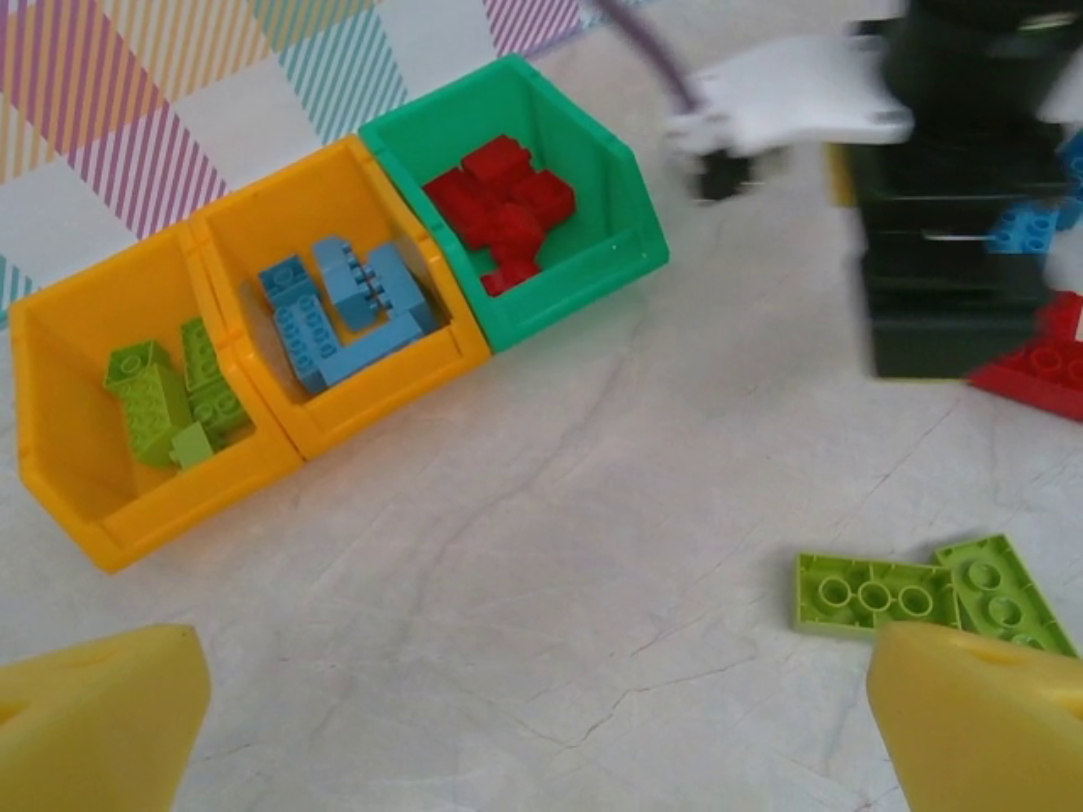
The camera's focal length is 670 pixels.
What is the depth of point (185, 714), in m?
0.088
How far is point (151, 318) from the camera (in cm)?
44.4
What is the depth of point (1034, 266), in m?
0.225
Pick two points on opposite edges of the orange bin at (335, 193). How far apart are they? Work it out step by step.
Actual size ≈ 12.9 cm
Edges: (219, 355), (428, 237)
Apparent size = √((428 - 219)² + (355 - 237)²) = 240 px
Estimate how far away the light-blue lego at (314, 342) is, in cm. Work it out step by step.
Actual size ≈ 3.1 cm
Edges: (288, 355), (334, 333)
Apparent size = √((334 - 288)² + (355 - 333)²) = 51 px
Distance from the camera = focal length · actual size / apparent size = 670 · 3.1 / 51 = 40.7 cm
